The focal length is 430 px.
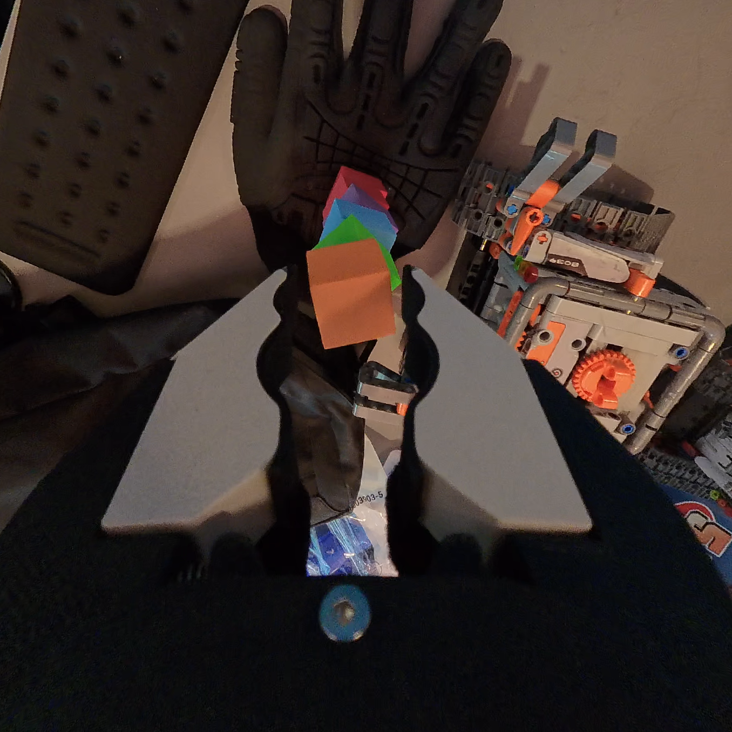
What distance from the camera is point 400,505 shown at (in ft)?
1.117

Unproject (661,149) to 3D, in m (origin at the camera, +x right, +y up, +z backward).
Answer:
(0.186, 0.137, -0.266)

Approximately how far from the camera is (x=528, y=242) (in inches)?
7.78

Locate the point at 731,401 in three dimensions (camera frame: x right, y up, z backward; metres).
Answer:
(0.243, -0.021, -0.305)

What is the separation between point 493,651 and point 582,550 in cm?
2.2

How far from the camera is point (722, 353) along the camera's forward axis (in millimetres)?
325

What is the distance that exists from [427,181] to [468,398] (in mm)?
203

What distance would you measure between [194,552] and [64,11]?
0.286 metres

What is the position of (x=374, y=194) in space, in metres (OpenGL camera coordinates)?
(0.004, 0.091, -0.219)

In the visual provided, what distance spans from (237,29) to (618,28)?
0.217 metres

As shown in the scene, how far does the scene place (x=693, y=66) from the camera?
0.241 metres

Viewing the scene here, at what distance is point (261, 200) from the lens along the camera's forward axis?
0.860 ft

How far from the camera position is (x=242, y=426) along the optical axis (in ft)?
0.256

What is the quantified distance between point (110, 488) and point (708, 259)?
37.8 centimetres

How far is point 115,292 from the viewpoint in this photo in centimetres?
30.2

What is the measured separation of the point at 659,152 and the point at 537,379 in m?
0.270

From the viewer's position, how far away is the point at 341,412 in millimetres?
295

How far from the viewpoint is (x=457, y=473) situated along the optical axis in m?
0.073
